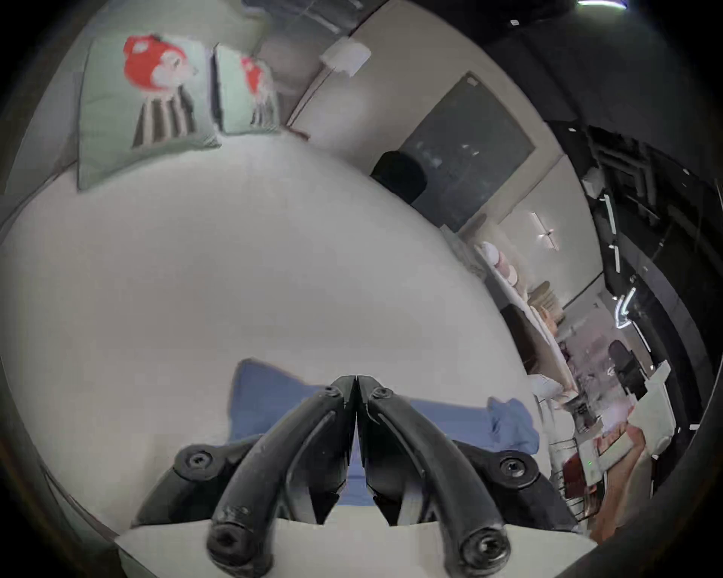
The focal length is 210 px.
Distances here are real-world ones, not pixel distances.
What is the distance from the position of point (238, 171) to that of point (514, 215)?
3.591 meters

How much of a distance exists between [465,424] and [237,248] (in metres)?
0.471

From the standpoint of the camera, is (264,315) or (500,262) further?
(500,262)

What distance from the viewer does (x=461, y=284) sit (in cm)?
82.1

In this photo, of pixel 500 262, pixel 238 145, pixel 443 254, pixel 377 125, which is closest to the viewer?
pixel 238 145

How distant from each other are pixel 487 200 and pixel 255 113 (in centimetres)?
307.7

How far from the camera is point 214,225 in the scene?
267 mm

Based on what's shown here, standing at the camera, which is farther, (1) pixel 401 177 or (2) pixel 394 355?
(1) pixel 401 177

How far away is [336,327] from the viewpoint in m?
0.291

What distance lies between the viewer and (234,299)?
22.3cm

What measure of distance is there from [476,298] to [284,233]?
808 millimetres

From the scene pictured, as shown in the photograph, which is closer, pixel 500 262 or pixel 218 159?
pixel 218 159

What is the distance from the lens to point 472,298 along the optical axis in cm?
80.4

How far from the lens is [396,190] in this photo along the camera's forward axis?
1725mm

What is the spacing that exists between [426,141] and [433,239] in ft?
6.500

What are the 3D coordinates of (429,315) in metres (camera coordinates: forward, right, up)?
(0.475, 0.155, -0.063)

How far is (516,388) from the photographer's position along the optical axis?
0.552m

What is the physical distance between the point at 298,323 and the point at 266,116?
883mm

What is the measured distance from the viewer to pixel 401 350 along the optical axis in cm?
34.0

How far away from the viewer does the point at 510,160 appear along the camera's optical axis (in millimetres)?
2167

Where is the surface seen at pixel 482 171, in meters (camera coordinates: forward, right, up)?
(2.338, 1.634, 1.603)

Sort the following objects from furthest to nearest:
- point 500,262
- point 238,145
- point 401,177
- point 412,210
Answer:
point 500,262
point 401,177
point 412,210
point 238,145

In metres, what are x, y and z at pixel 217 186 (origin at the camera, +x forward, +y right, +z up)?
(0.323, -0.281, 0.198)
